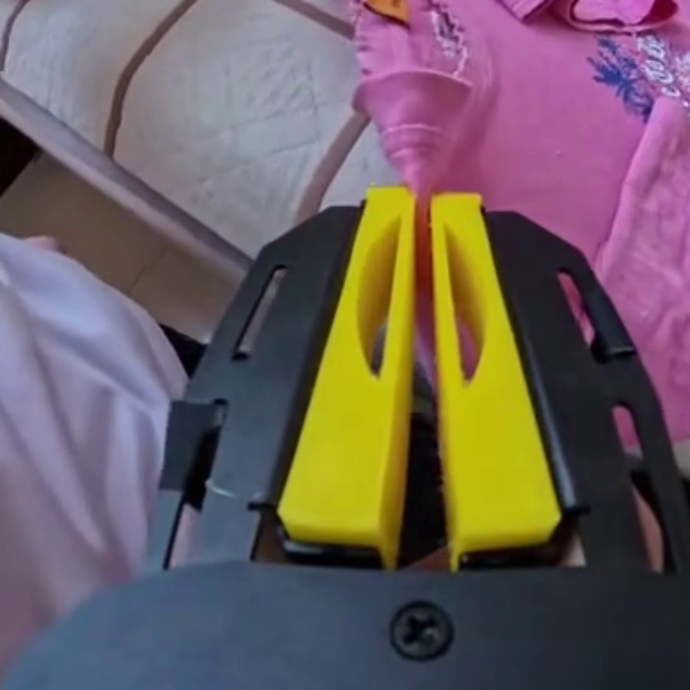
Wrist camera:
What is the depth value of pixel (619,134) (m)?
Roughly 0.266 m from the viewpoint.

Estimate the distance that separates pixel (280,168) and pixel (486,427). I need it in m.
About 0.265 m, straight-line.

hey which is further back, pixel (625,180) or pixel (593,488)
Pixel (625,180), by depth.

